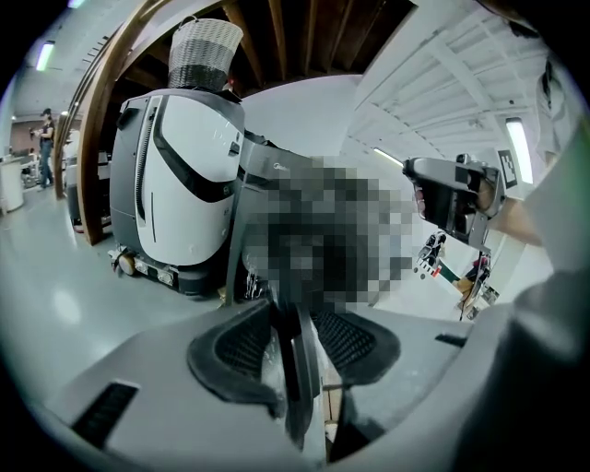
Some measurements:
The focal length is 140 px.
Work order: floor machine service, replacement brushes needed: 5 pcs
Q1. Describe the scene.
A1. A wide fisheye view shows a bright indoor space with a smooth grey floor, white walls and wooden beams. A large white-and-grey machine on wheels stands to the left, with dark gripper fingers in the foreground. A person stands in the background at far left, and part of the middle of the picture is pixelated.

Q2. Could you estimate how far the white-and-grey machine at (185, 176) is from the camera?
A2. 46.9 cm

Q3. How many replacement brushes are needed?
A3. The work order calls for 5 replacement brushes.

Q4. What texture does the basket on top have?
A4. A woven texture

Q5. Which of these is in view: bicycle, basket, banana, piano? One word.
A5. Basket

